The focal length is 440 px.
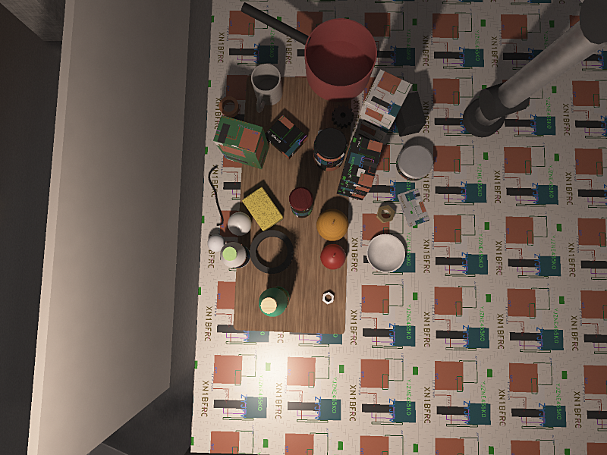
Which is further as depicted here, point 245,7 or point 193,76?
point 193,76

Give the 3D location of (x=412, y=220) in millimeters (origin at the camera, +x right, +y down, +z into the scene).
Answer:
(268, -18, 1087)

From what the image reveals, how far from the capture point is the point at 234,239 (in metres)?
1.09

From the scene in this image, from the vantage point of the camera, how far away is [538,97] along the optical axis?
111.6cm

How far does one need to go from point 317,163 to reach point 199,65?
101.8 cm

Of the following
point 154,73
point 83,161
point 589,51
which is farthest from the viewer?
point 154,73

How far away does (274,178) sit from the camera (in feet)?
3.62

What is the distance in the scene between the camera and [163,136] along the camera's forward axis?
1554 mm

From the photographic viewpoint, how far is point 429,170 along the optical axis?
1.06 m

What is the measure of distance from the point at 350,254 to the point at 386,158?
25.6cm

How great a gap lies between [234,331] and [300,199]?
36.7cm

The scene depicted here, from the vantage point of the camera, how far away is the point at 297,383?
3.451 ft

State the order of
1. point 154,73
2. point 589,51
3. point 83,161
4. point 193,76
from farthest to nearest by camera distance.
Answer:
point 193,76, point 154,73, point 83,161, point 589,51

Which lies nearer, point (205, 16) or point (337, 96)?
point (337, 96)

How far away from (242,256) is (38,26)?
1447 millimetres

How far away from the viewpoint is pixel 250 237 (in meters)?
1.09

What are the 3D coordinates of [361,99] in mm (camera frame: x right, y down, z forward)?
(147, -325, 1122)

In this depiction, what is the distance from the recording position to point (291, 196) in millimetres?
961

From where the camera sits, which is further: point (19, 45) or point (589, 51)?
point (19, 45)

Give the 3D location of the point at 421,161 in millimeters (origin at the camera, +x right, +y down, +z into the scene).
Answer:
(285, -159, 1068)

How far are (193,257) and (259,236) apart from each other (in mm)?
756

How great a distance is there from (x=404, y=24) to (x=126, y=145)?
0.82 metres

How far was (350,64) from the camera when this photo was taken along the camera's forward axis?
1126 millimetres
